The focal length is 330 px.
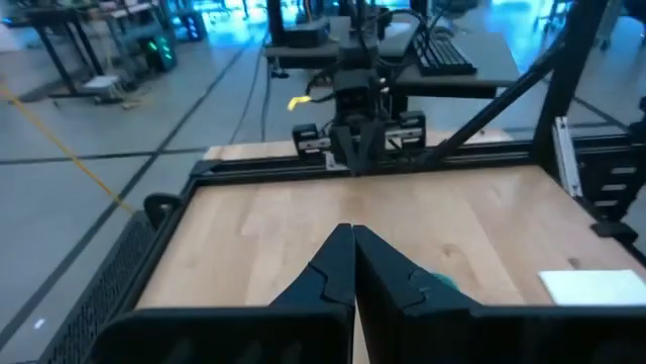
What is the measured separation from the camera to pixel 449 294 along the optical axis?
62 mm

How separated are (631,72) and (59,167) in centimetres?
518.4

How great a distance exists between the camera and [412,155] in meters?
0.686

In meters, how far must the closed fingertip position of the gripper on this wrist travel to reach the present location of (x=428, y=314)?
0.060

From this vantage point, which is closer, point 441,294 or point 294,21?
point 441,294

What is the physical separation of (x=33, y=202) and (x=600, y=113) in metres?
4.185

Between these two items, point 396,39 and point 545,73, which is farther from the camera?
point 396,39

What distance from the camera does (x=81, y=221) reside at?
6.147ft

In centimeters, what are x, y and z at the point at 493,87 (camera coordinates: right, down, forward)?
(44.9, -26.1, 87.0)

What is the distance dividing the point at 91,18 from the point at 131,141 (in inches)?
58.97

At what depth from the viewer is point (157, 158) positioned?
7.917 ft

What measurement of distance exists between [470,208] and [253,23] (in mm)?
5249

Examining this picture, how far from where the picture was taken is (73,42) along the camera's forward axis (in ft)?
10.687

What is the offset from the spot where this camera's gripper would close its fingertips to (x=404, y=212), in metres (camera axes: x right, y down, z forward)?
(0.128, 0.030, 0.466)

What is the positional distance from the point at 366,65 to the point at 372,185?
25.5cm

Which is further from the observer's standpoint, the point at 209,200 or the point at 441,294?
the point at 209,200

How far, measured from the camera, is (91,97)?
11.624 ft

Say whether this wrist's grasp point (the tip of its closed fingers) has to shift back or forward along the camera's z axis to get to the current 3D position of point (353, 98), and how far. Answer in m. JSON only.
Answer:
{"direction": "forward", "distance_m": 0.323}

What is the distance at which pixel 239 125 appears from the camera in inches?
107.97

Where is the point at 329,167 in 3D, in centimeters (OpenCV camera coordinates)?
(0.8, -3.6, 67.4)

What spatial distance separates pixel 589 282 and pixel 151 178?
2348 millimetres

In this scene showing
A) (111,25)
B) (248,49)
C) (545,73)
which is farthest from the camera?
(248,49)

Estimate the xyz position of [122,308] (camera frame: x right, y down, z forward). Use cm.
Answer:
(-27.6, 16.8, 44.0)

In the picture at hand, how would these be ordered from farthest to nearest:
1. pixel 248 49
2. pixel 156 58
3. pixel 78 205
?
pixel 248 49, pixel 156 58, pixel 78 205

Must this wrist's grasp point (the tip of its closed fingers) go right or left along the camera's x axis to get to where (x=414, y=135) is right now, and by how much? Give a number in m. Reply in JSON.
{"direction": "right", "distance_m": 0.111}

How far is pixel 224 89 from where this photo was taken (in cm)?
347.8

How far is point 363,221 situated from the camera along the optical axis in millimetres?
564
